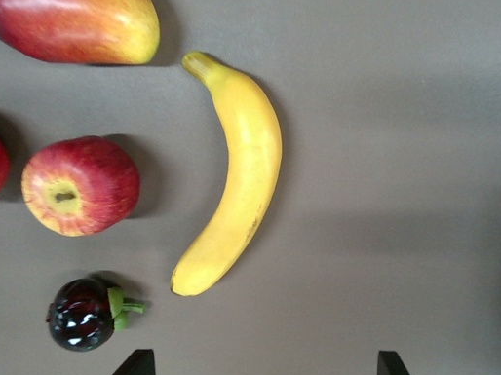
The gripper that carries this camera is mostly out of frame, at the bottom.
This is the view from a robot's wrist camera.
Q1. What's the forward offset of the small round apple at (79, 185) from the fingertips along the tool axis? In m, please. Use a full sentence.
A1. In the gripper's forward direction, the gap from the tips to the small round apple at (79, 185) measures 0.094m.

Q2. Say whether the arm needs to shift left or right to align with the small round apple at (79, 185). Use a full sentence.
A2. From the hand's current position, the small round apple at (79, 185) is to the left.

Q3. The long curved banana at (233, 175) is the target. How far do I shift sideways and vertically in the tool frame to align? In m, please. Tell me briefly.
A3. Go 0.029m left and 0.090m up.

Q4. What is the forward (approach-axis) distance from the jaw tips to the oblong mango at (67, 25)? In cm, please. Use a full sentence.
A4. The forward distance from the fingertips along the gripper's axis to the oblong mango at (67, 25) is 7.6cm.

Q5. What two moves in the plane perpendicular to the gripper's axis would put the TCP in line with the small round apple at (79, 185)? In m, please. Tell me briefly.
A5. The gripper should go 0.130m left and 0.083m up.

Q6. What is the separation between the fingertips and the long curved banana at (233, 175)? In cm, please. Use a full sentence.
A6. From the end effector fingertips to the long curved banana at (233, 175) it is 14.5cm.

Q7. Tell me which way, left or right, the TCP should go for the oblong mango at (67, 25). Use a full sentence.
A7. For alignment with the oblong mango at (67, 25), the direction of travel is left.

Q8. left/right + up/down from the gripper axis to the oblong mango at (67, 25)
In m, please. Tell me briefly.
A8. Move the gripper 0.123m left and 0.178m up.

